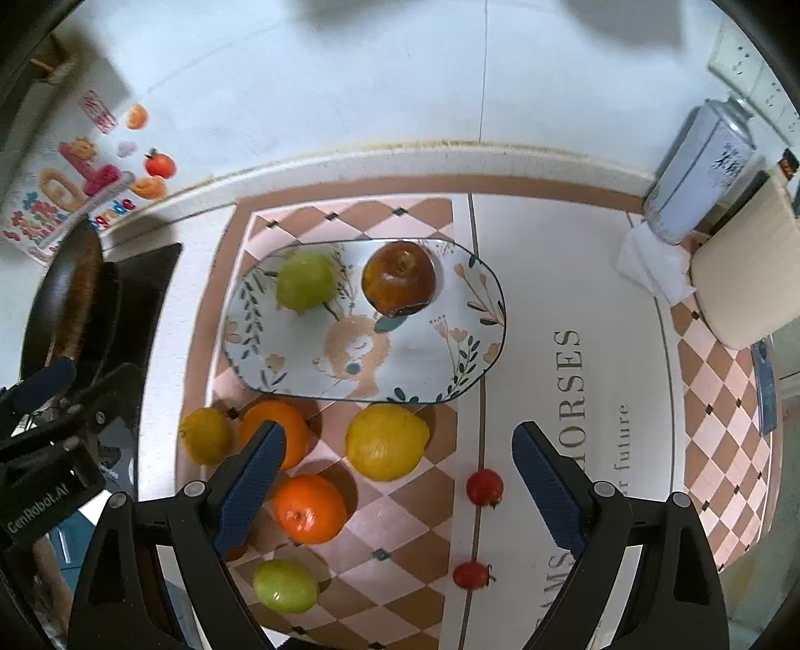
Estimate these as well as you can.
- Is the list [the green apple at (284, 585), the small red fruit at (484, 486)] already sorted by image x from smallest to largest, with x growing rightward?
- Yes.
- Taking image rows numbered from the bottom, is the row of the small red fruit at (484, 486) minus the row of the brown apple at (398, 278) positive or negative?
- Negative.
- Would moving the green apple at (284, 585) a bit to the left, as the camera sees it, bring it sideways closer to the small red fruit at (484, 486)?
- No.
